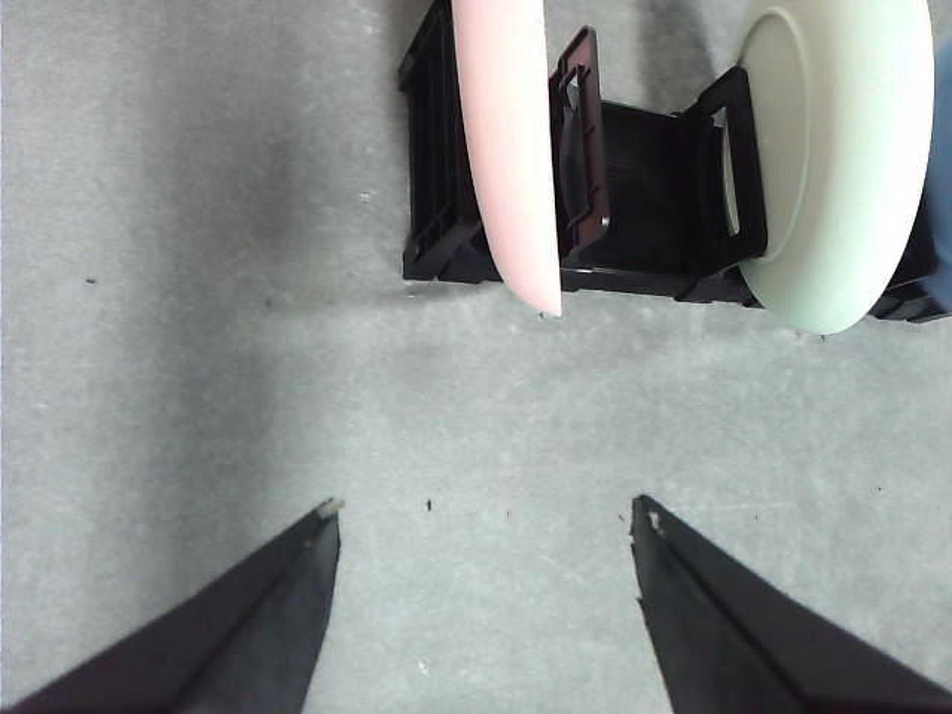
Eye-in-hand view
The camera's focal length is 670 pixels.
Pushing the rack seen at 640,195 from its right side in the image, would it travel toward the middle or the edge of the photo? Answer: the middle
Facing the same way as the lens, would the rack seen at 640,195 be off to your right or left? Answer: right
